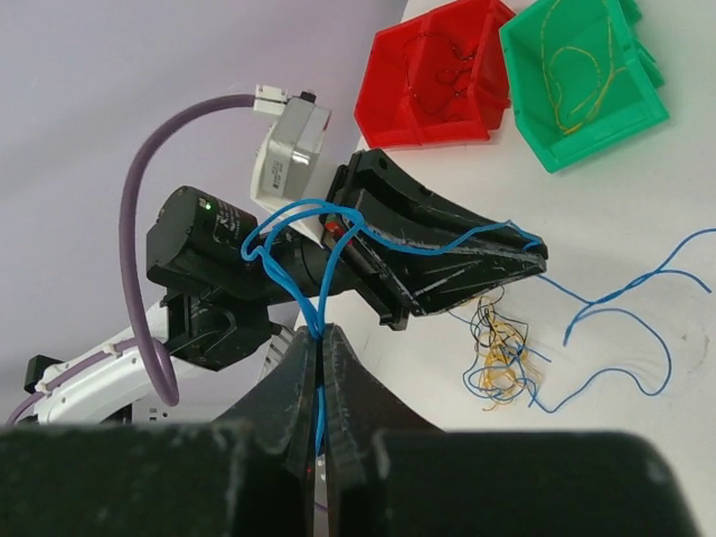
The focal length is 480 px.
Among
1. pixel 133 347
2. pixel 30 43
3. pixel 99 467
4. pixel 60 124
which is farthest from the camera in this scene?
pixel 60 124

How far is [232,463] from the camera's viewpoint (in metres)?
0.031

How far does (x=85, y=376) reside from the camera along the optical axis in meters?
0.387

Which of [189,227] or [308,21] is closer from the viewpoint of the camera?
[189,227]

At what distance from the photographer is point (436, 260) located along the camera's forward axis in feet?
0.971

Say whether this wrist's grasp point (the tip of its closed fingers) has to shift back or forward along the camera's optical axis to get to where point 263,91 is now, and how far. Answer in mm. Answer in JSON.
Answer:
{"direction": "forward", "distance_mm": 95}

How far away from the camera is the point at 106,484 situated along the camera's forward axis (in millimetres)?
29

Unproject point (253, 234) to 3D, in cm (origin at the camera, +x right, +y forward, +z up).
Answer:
(-6.8, 30.2, 2.2)

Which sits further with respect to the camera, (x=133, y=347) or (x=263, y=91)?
(x=133, y=347)

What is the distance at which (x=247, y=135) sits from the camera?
0.823 metres

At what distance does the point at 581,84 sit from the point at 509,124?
0.342 feet

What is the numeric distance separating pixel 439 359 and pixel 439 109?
0.355 metres

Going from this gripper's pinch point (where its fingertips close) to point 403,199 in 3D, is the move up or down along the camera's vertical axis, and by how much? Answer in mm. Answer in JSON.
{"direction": "up", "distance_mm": 59}

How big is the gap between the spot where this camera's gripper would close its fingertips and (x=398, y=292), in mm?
163

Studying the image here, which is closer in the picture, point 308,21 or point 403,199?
point 403,199

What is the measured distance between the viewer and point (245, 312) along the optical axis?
351 mm

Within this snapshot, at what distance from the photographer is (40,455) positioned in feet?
0.098

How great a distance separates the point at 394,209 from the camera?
0.296 m

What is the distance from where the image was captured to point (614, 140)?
499 mm

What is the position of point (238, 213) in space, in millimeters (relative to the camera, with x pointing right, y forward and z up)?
(-79, 308, 36)

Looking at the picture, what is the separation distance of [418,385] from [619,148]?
37.0cm

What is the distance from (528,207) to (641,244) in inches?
5.38

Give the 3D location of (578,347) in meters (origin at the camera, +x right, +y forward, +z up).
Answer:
(0.225, 0.511, -0.081)

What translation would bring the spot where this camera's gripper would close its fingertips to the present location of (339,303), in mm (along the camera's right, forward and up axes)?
(-22, 685, -42)

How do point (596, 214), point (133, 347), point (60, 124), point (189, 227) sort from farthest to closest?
point (60, 124) > point (596, 214) > point (133, 347) > point (189, 227)

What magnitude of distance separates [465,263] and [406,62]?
1.824ft

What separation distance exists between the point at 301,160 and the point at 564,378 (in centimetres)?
40.2
